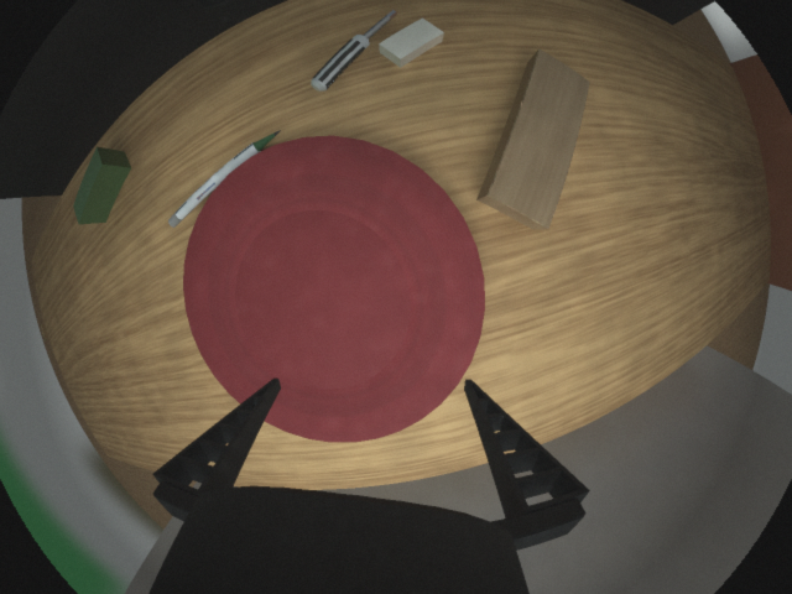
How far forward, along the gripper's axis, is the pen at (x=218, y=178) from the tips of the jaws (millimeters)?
114 millimeters.
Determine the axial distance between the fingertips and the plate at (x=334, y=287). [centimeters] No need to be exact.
11 centimeters.
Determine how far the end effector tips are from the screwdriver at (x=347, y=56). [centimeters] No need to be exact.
23 centimeters.
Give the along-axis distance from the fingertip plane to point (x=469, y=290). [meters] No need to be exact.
0.10 meters.
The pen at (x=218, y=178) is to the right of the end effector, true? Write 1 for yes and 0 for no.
0
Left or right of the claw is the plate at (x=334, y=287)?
Left.
